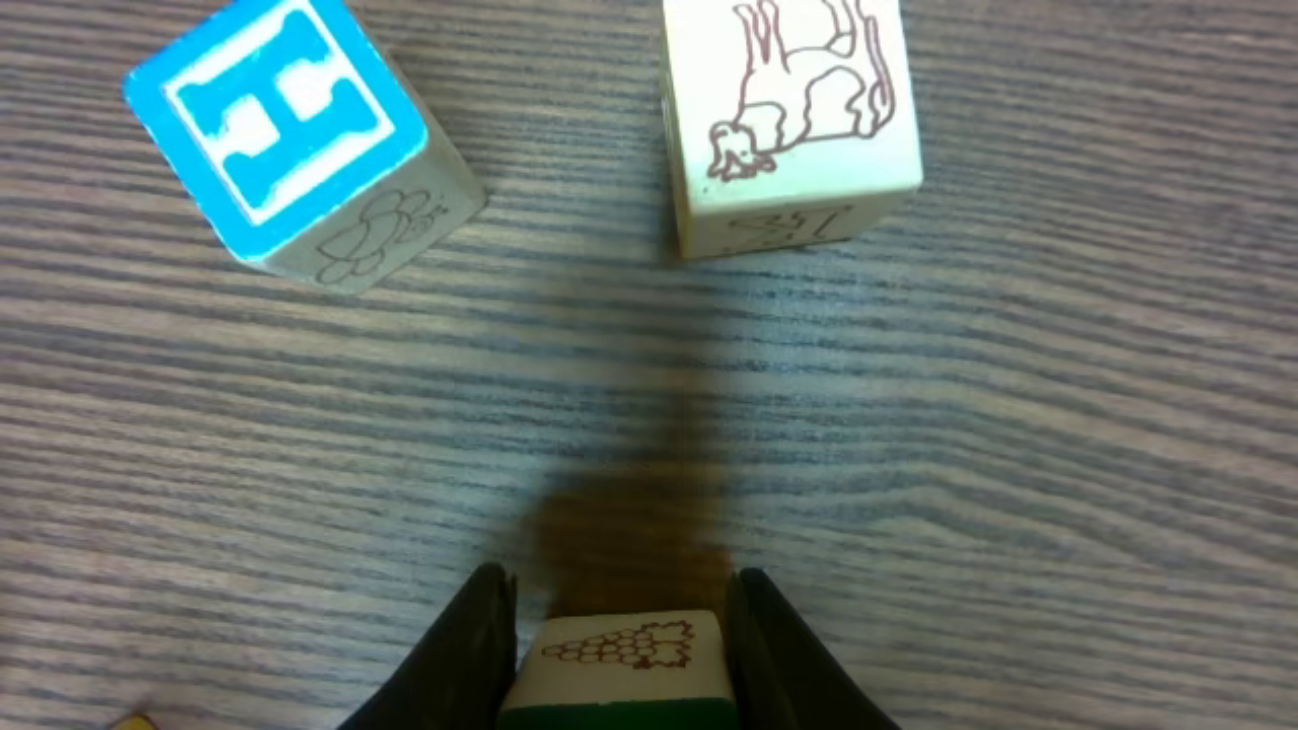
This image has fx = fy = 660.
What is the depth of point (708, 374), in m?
0.111
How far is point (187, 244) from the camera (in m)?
0.113
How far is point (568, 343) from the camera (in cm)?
11.1
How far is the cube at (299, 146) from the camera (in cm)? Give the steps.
Physical size ≈ 3.0 cm
Edges: (204, 211), (400, 78)
Apparent size = √((400 − 204)² + (211 − 78)²) = 237 px
Depth = focal length × physical size / apparent size = 660 × 3.0 / 237 = 8.4 cm
